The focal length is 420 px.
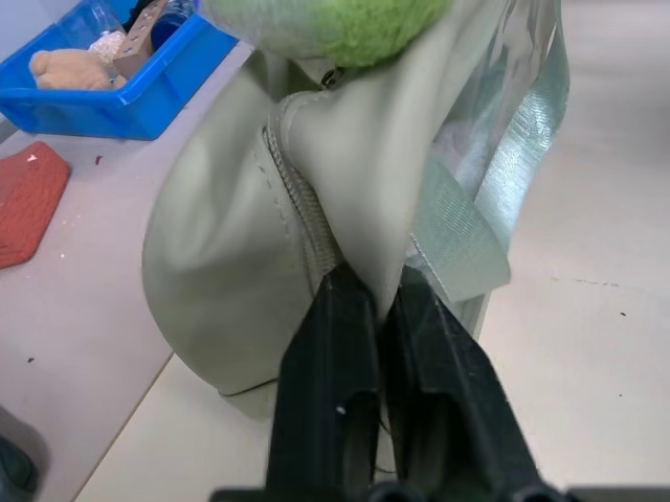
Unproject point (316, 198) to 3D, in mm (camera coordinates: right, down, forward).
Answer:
(-4, -12, 94)

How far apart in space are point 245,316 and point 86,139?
441 mm

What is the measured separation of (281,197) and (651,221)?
0.768 feet

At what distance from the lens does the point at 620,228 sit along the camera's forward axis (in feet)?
0.764

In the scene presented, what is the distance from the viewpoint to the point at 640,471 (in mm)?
168

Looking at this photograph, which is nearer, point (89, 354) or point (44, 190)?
point (89, 354)

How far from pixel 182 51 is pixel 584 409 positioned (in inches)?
17.55

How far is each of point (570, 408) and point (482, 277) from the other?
4.34 inches

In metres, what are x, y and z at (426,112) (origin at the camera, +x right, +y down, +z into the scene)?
(0.018, -0.028, 0.081)

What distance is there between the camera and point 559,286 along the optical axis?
0.728 ft

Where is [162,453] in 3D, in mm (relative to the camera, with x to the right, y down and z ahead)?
(-94, 111, 224)

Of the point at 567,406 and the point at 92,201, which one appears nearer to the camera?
the point at 567,406

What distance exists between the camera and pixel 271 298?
0.112 m

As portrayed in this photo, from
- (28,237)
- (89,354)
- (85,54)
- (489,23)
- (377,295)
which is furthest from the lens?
(85,54)

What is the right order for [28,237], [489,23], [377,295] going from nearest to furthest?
[377,295] → [489,23] → [28,237]

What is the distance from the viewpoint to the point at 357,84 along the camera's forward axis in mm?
88

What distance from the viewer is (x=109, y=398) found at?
9.94 inches

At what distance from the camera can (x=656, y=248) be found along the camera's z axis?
0.727 feet

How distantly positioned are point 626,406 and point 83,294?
1.156 feet

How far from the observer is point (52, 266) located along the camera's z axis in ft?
1.131

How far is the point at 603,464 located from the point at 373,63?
0.189 m

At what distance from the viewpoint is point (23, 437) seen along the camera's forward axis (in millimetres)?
253

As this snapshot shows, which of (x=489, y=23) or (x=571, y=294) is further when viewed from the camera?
(x=571, y=294)
